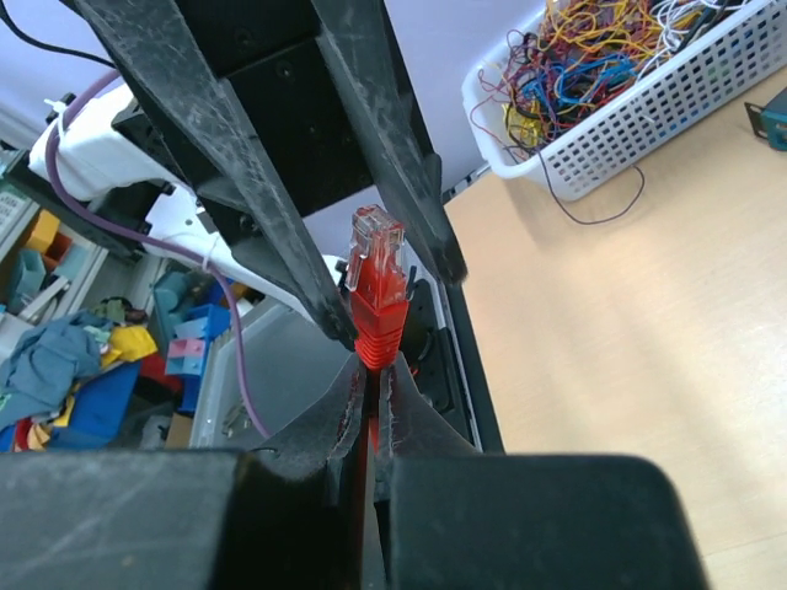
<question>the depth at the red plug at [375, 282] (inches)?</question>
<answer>around 4 in</answer>
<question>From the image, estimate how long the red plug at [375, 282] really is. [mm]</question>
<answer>around 40 mm</answer>
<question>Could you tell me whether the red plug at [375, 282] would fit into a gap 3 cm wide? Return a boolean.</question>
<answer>true</answer>
